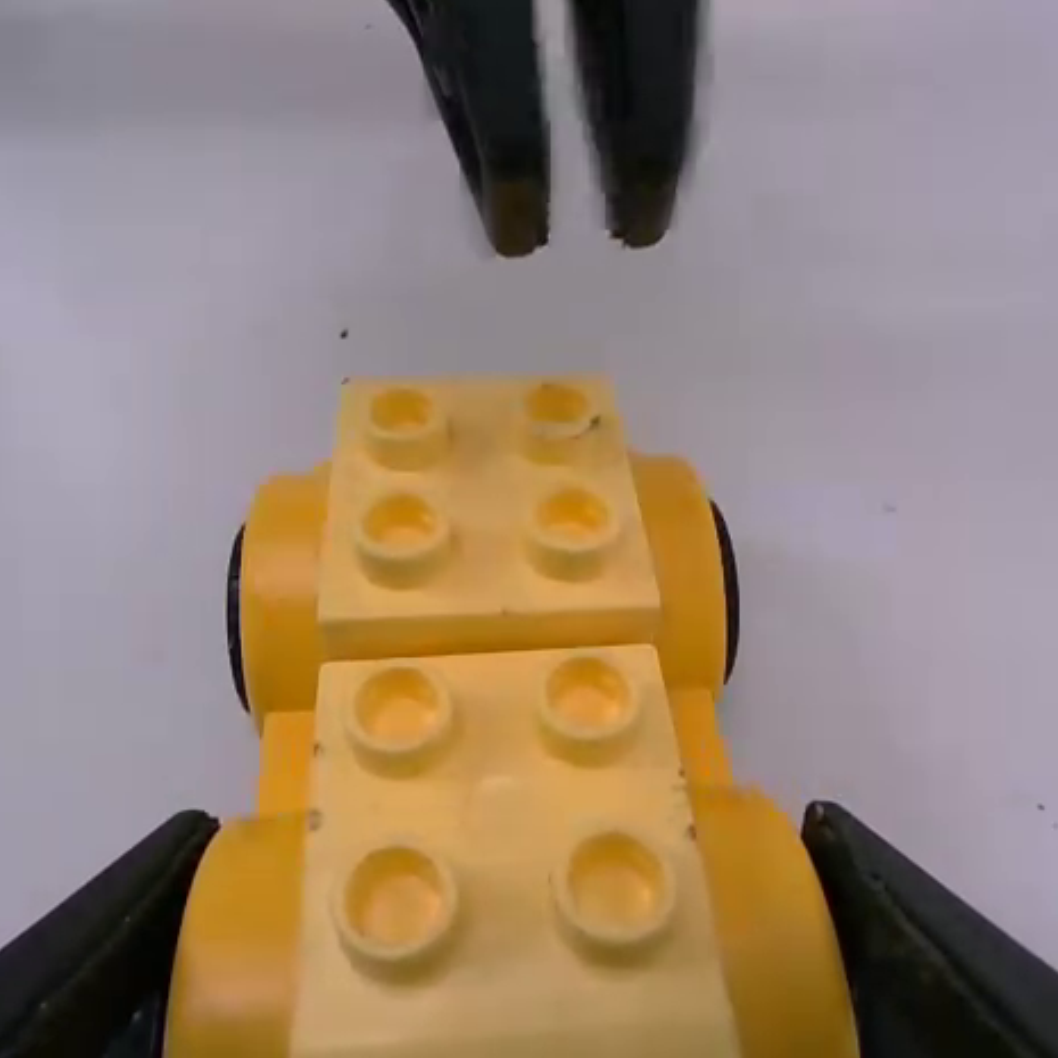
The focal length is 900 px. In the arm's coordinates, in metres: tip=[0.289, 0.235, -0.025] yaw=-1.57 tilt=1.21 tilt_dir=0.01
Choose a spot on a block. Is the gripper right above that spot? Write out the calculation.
Block: pixel (483, 531)
Going straight down, the gripper lands at: (505, 858)
Error right in the picture ≈ -0.001 m
Error up in the picture ≈ 0.021 m
Picture right, in the arm's axes = (cos(yaw), sin(yaw)) = (cos(-1.57), sin(-1.57)) = (0.001, -1.000)
Picture up, in the arm's axes = (-sin(yaw), cos(yaw)) = (1.000, 0.001)
Move = error right × picture right + error up × picture up = -0.001 × (0.001, -1.000) + 0.021 × (1.000, 0.001) = (0.021, 0.001) m
Target = tip + move = (0.289, 0.235) + (0.021, 0.001) = (0.310, 0.236) m
Distance to move = √(0.021² + 0.001²) = 0.021 m
Lined up (within 0.02 m)? 0.021 ≥ 0.02, so no
